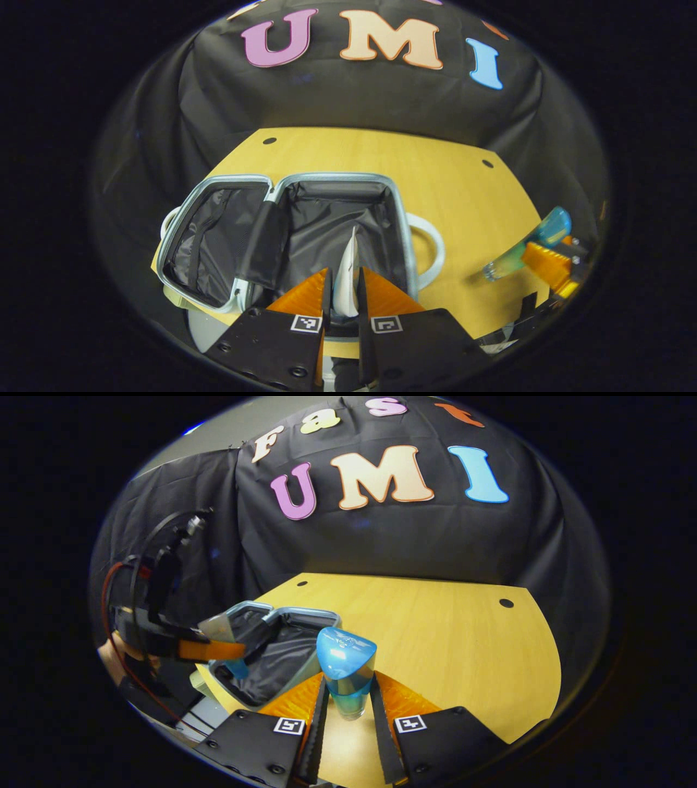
Operator: Length of the straight line joining the open suitcase at pixel x=289, y=189 and the bench at pixel x=435, y=159, in mm?
Robot: 462 millimetres
Operator: Length of the straight line joining point x=247, y=194 and point x=427, y=208, in mm?
Robot: 397 millimetres
Operator: Length of the straight line joining point x=336, y=86 and point x=261, y=237, in mm?
Robot: 565 millimetres
Operator: Length of the straight line joining point x=253, y=267 and point x=285, y=319, in mm?
Robot: 178 millimetres
Operator: Depth comparison between point x=472, y=207 and the bench at pixel x=435, y=159: which is farther?
Robot: the bench at pixel x=435, y=159
